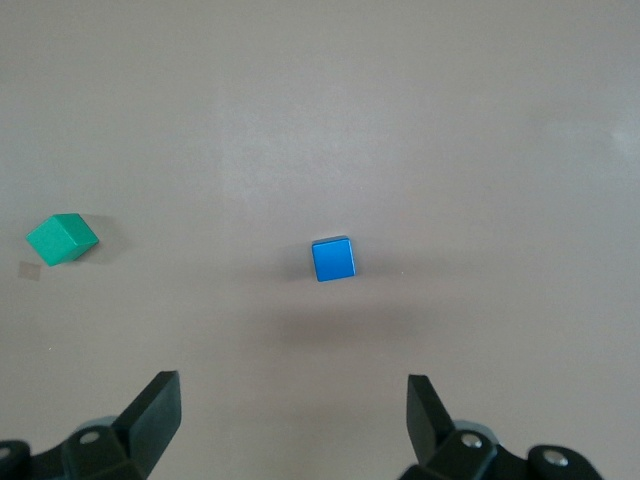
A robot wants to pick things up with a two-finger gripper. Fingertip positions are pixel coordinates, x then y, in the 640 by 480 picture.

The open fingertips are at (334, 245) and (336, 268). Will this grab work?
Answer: No

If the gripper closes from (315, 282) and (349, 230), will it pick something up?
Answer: Yes

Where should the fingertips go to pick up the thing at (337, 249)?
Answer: [[307, 261], [358, 252]]

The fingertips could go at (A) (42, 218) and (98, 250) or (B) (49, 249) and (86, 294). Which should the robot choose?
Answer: A

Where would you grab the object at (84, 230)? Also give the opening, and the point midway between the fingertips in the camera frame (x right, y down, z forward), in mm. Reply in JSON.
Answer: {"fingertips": [[48, 214], [84, 262]], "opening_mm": 78, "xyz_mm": [-347, -4, 520]}

